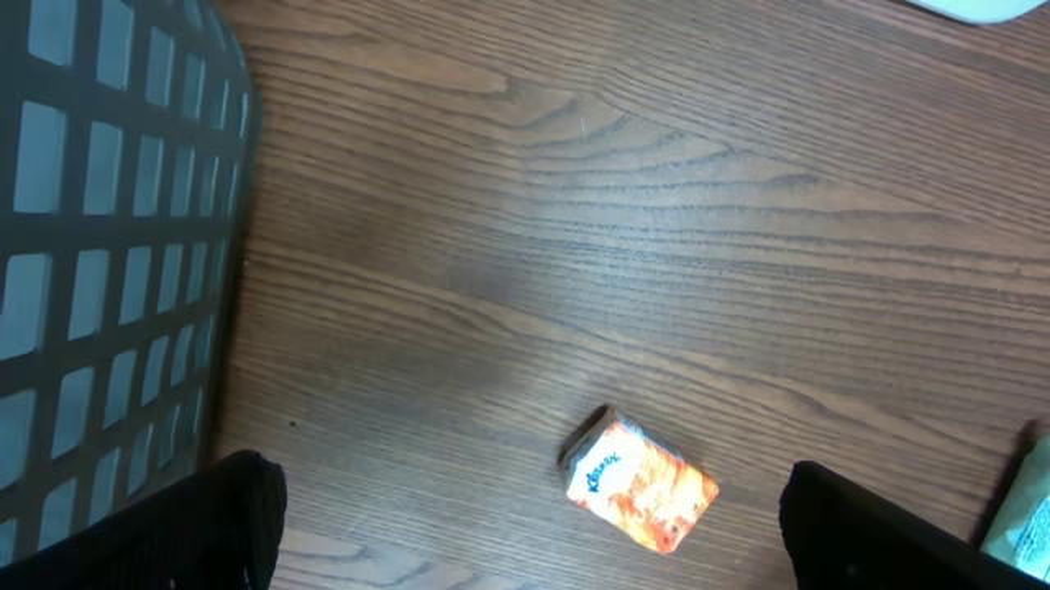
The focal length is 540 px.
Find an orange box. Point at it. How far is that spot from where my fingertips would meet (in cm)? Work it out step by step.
Where the fingertips would meet: pixel (522, 485), depth ≈ 9.5 cm
Orange box: pixel (632, 482), depth ≈ 29.4 cm
Forward = object depth - fingertip depth = 29.4 - 9.5 = 19.9 cm
Right of the fingertips ≈ 5.8 cm
Down from the fingertips ≈ 6.9 cm
Total distance = √(forward² + right² + down²) = √(19.9² + 5.8² + 6.9²) = 21.8 cm
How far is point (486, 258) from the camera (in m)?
0.302
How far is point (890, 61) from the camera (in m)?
0.302
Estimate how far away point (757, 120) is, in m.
0.301
